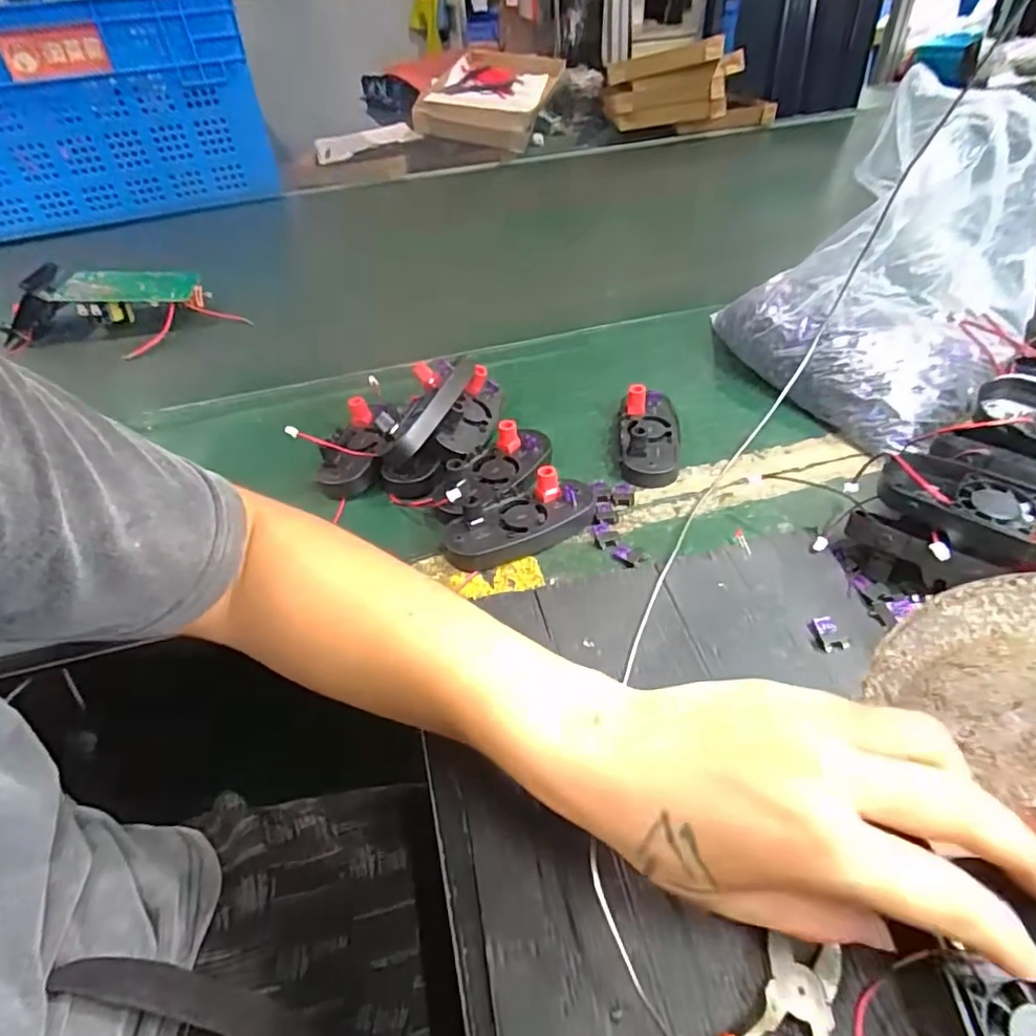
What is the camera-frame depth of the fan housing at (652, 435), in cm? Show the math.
Edge pixels: (643, 384), (643, 488)
Actual span across the line of sight ≈ 8.5 cm
Span in the image = 488 − 384 = 104 px
Focal length ≈ 600 px
Distance = focal length × actual span ÷ span in the image = 600 × 8.5 ÷ 104 = 49.0 cm
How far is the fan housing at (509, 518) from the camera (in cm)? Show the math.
Edge pixels: (453, 565), (586, 483)
Actual span across the line of sight ≈ 11.1 cm
Span in the image = √((586 − 453)² + (565 − 483)²) = 156 px
Distance = focal length × actual span ÷ span in the image = 600 × 11.1 ÷ 156 = 42.7 cm
